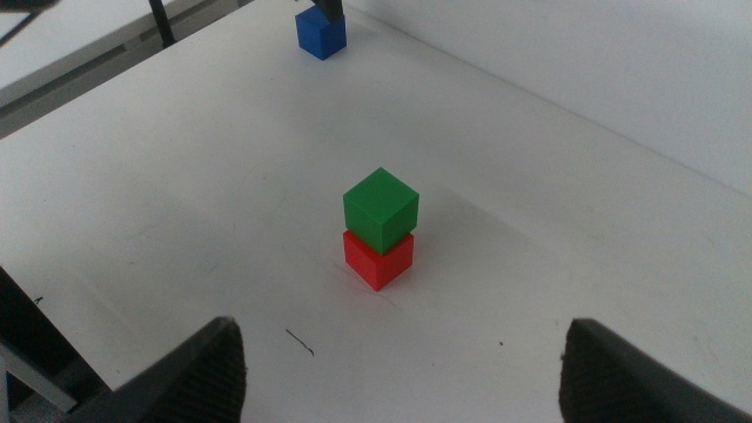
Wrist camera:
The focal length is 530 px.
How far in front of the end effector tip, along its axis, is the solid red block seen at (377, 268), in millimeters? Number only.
357
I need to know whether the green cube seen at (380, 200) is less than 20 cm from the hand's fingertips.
No.
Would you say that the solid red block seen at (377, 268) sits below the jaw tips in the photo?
No.
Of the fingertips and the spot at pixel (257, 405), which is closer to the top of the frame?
The fingertips.
